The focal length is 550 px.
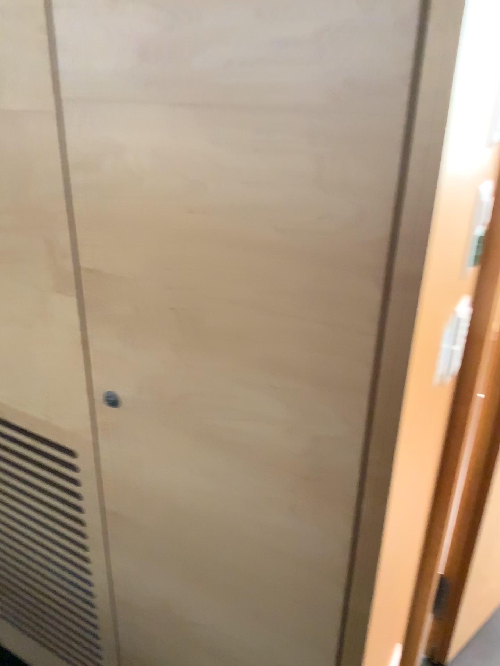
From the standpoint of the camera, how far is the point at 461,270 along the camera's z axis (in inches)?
36.8

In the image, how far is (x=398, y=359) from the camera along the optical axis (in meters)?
0.70

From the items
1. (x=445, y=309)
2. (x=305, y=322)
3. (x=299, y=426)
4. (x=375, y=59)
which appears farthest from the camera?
(x=445, y=309)

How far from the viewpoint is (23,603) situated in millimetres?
1524

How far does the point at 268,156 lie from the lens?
2.28ft

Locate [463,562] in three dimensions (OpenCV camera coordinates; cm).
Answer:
(60, 66, 154)

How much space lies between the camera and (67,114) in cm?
84

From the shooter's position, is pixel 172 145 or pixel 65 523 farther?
pixel 65 523

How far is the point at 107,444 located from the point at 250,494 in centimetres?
32

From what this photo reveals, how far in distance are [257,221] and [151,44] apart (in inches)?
10.6

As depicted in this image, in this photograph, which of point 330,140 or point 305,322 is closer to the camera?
point 330,140

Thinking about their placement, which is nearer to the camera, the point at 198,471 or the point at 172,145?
the point at 172,145

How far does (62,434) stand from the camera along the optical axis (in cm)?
114

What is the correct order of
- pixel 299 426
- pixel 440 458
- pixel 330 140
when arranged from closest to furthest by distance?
pixel 330 140 < pixel 299 426 < pixel 440 458

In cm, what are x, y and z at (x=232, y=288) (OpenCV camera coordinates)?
(-2, -5, 79)

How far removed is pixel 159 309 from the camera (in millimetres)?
875

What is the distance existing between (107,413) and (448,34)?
2.66 feet

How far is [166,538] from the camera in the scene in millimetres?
1076

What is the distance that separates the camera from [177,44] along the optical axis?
70 cm

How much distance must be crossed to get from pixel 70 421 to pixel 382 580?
68cm

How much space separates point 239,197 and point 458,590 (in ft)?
4.48

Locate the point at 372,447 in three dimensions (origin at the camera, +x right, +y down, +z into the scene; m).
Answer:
(0.17, 0.17, 0.76)

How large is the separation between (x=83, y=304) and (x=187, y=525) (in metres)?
0.45
